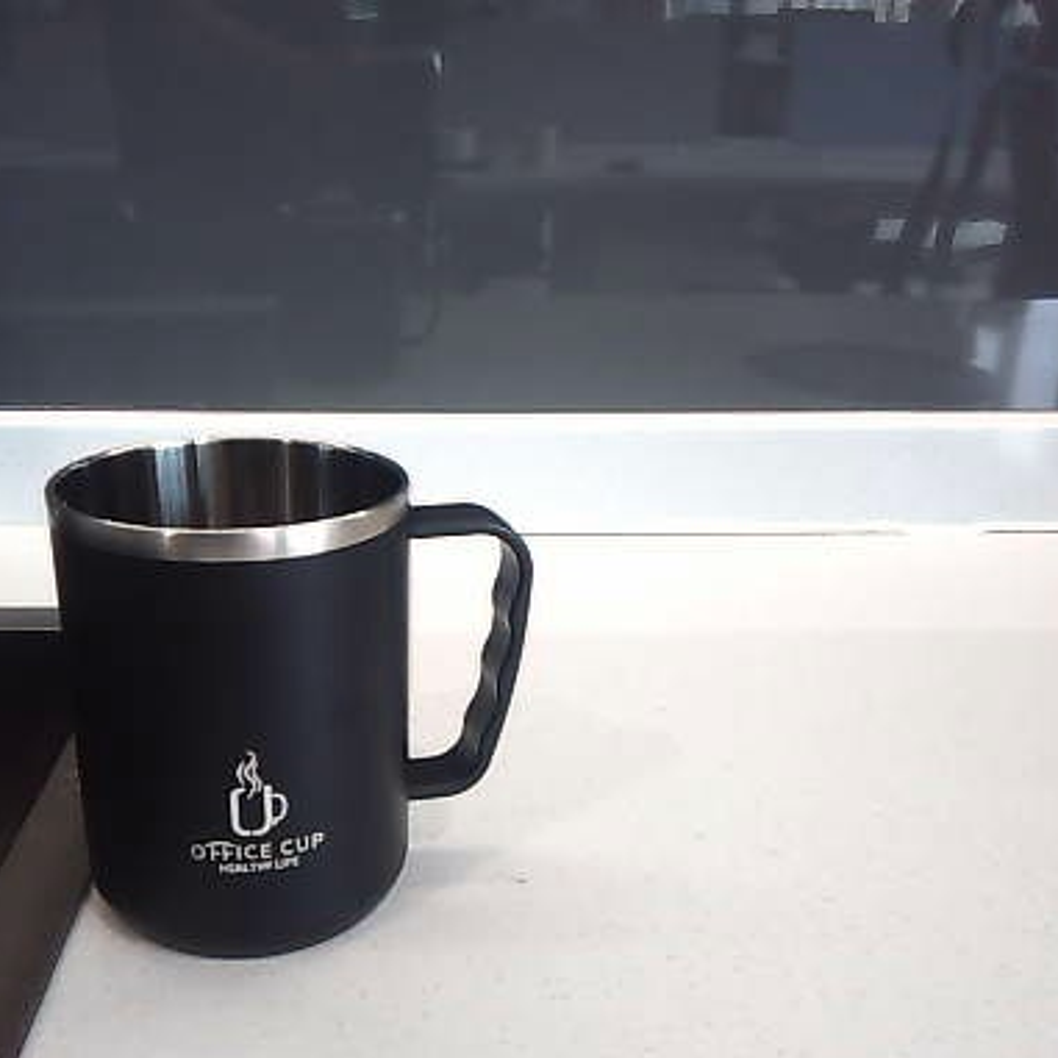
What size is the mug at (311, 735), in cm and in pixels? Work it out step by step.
Actual span ≈ 12.8 cm
Endpoints: (278, 439), (333, 933)
Span in pixels = √((333 - 278)² + (933 - 439)²) = 497 px
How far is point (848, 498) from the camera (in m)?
0.62
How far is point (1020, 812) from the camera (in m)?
0.38
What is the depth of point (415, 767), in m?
0.34
